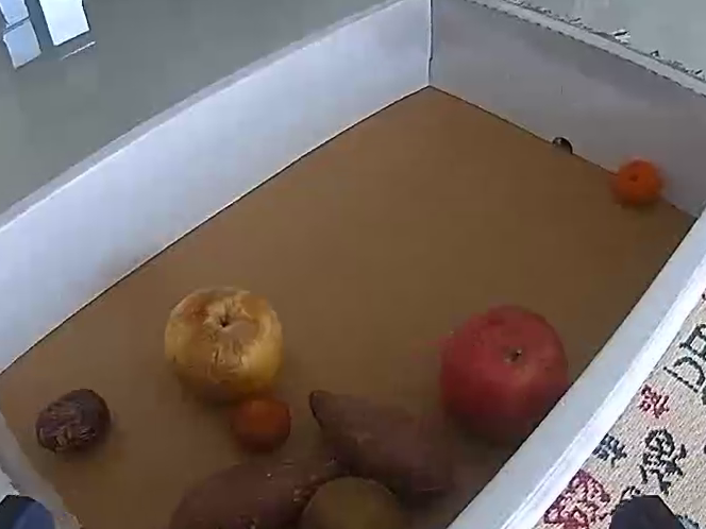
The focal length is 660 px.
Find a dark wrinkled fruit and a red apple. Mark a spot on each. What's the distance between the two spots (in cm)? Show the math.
Dark wrinkled fruit: pixel (71, 422), depth ≈ 33.1 cm
Red apple: pixel (502, 373), depth ≈ 30.1 cm
Gap in the image plane ≈ 22.2 cm
Depth gap = 33.1 − 30.1 = 3.0 cm
Distance = √(gap in the image plane² + depth gap²) = √(22.2² + 3.0²) = 22.4 cm
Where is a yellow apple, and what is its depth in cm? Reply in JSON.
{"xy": [223, 344], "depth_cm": 32.8}
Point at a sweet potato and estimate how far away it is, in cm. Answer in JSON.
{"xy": [250, 507], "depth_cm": 28.8}
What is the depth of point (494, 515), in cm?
21.4
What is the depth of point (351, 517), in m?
0.273
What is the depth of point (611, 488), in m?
0.310
